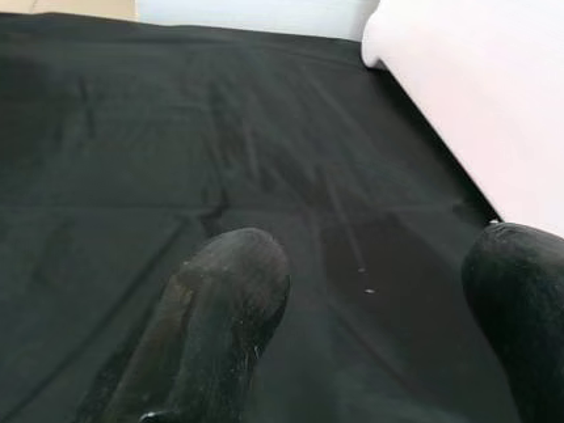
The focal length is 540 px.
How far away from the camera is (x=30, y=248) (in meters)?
0.256

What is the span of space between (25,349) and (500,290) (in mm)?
189

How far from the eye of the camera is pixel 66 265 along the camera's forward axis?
0.825 ft

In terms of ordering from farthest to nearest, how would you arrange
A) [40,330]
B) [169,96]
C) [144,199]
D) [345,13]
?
1. [345,13]
2. [169,96]
3. [144,199]
4. [40,330]

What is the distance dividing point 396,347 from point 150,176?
0.172 metres

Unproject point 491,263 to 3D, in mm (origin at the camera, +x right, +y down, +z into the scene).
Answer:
(35, 9, 86)

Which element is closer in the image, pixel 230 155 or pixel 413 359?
pixel 413 359

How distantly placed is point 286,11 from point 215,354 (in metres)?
0.543

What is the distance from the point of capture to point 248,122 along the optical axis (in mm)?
390

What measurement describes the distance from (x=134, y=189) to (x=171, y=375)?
256 mm

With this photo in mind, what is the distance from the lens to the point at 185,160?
339mm

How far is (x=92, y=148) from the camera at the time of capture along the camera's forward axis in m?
0.332

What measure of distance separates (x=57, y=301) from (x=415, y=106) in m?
0.336

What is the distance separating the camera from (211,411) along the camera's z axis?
0.063 meters

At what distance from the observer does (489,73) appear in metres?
0.336

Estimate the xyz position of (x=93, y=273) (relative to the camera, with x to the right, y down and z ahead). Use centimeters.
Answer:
(-8.5, 2.8, 25.1)

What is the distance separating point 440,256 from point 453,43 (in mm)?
169

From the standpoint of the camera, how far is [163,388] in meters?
0.061

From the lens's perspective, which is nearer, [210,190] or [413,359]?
[413,359]

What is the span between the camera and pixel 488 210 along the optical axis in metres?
0.344

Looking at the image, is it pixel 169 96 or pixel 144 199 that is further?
pixel 169 96

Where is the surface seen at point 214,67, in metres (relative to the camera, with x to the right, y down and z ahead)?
(-0.055, -0.120, 0.455)

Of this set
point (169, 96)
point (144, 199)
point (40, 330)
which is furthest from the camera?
point (169, 96)
